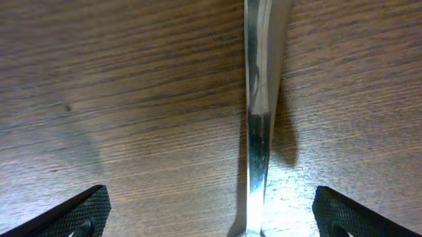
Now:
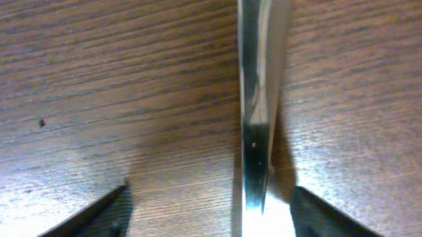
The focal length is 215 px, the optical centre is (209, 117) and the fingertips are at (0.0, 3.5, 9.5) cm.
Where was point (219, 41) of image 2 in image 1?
[227, 33]
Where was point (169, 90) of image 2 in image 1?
[182, 78]
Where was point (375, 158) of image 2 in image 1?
[364, 139]
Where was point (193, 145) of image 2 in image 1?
[203, 128]
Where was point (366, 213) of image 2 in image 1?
[357, 189]
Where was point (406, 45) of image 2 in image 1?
[391, 37]
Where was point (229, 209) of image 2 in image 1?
[234, 186]
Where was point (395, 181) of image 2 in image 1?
[382, 159]
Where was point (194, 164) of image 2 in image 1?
[204, 145]
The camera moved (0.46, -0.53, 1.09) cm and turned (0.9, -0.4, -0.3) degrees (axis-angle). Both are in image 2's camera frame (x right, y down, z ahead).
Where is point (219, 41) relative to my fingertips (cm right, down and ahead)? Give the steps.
Match in image 1: (227, 33)
Lens distortion: small
With the camera's turn undone = (227, 33) rotated by (-0.9, 0.4, 0.3) degrees = (229, 37)
Parallax in x = 229 − 219 = 10 px
Pixels from centre = 229 − 209 = 20 px
Depth = (focal length × move right − pixels from centre × move ahead) ÷ parallax = (215 × 0.46 − 20 × 1.09) ÷ 10 = (98.9 − 21.8) ÷ 10 = 77.1 ÷ 10 = 7.7 cm
Right of the camera = (x − centre x) × depth ÷ focal length = (219 − 209) × 7.7 ÷ 215 = 0.4 cm
Down from the camera = (y − centre y) × depth ÷ focal length = (41 − 117) × 7.7 ÷ 215 = -2.7 cm
From the fingertips = (right, down, depth) − fingertips = (0.4, -2.7, 7.7) − (0.0, 3.5, 9.5) = (0.4, -6.2, -1.8) cm
Is that point where the fingertips would close? no
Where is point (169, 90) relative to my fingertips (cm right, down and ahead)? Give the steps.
Match in image 1: (182, 78)
Lens distortion: small
With the camera's turn undone = (182, 78) rotated by (-0.9, 0.4, 0.3) degrees = (184, 81)
Parallax in x = 184 − 169 = 15 px
Pixels from centre = 184 − 209 = -25 px
Depth = (focal length × move right − pixels from centre × move ahead) ÷ parallax = (215 × 0.46 − (-25) × 1.09) ÷ 15 = (98.9 − (-27.25)) ÷ 15 = 126.15 ÷ 15 = 8.4 cm
Right of the camera = (x − centre x) × depth ÷ focal length = (169 − 209) × 8.4 ÷ 215 = -1.6 cm
Down from the camera = (y − centre y) × depth ÷ focal length = (90 − 117) × 8.4 ÷ 215 = -1.1 cm
From the fingertips = (right, down, depth) − fingertips = (-1.6, -1.1, 8.4) − (0.0, 3.5, 9.5) = (-1.6, -4.6, -1.1) cm
Is that point where the fingertips would close? no
